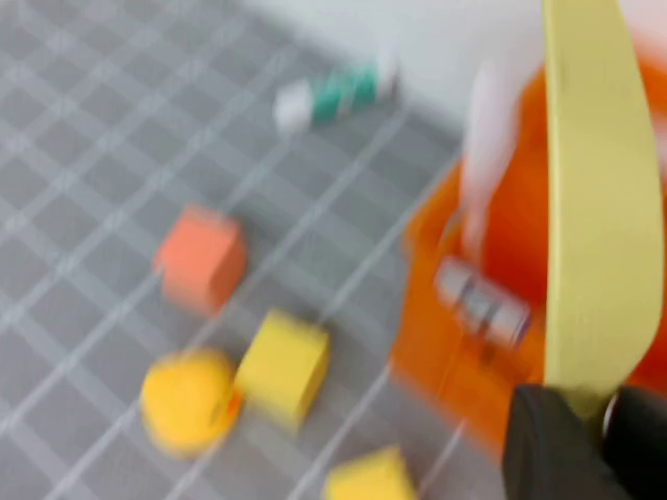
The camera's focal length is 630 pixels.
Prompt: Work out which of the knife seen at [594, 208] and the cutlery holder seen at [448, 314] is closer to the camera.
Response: the knife

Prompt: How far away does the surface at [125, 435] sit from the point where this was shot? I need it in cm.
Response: ~34.2 centimeters

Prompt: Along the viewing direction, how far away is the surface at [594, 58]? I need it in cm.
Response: ~11.2 centimeters

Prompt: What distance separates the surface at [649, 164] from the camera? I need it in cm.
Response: ~11.4 centimeters

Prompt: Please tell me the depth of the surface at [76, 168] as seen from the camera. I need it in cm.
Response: ~42.2 centimeters

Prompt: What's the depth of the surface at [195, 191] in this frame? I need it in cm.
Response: ~41.1 centimeters

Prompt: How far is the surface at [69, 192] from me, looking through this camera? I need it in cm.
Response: ~41.3 centimeters

